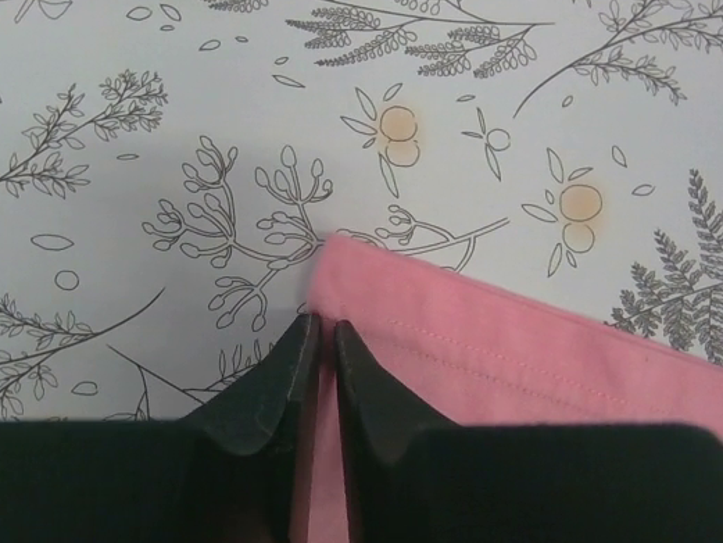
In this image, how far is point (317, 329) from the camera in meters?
0.138

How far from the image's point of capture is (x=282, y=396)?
9.0cm

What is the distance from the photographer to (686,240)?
16.5cm

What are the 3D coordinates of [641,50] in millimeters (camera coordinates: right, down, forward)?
(82, -65, 162)

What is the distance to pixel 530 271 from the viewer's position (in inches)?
6.28

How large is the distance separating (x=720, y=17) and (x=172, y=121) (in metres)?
0.163

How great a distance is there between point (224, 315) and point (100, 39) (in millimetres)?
84

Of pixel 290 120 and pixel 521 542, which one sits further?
pixel 290 120

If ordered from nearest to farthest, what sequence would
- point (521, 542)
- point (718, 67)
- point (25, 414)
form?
1. point (521, 542)
2. point (25, 414)
3. point (718, 67)

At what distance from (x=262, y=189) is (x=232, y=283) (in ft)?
0.091

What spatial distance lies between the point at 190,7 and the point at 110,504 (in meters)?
0.151

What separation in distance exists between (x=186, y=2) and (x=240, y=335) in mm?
94

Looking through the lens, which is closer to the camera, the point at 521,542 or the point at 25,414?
the point at 521,542

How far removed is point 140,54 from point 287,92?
0.138 ft

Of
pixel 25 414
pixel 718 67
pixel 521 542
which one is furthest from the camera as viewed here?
pixel 718 67

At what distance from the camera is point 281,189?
0.496 ft

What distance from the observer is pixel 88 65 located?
0.476 feet

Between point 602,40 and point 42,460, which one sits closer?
point 42,460

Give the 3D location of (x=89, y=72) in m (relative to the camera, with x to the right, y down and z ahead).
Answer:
(-0.075, -0.055, 0.145)

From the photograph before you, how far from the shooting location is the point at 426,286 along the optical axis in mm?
155

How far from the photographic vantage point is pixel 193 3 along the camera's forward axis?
14.8 cm

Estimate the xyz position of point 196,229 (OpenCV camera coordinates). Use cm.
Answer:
(-4.6, -1.2, 14.9)

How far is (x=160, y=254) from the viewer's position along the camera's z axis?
0.485 ft
